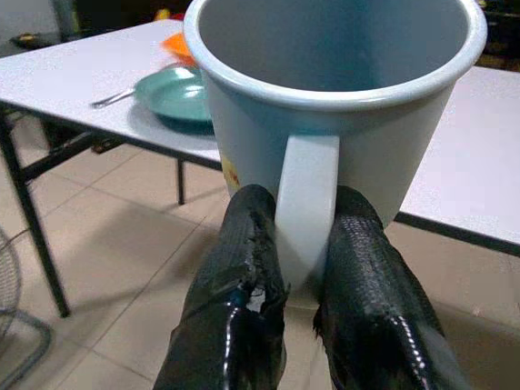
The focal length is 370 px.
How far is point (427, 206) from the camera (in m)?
0.351
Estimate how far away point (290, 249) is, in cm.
7.2
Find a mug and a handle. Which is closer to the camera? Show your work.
Mug: pixel (332, 57), depth ≈ 14.8 cm
Handle: pixel (307, 187), depth ≈ 7.5 cm
Depths: 7.5 < 14.8
Closer: handle
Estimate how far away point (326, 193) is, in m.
0.074
